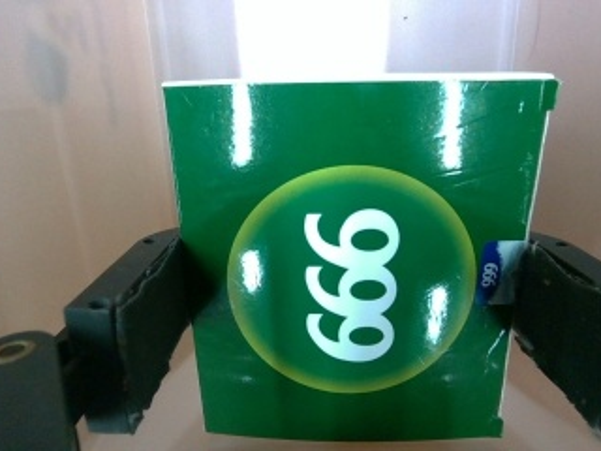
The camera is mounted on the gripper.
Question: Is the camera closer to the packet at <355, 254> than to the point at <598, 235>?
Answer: Yes.

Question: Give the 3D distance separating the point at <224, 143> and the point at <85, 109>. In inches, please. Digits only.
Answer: 5.0

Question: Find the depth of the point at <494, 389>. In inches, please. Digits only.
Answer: 3.6

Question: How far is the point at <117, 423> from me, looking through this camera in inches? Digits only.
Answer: 2.7

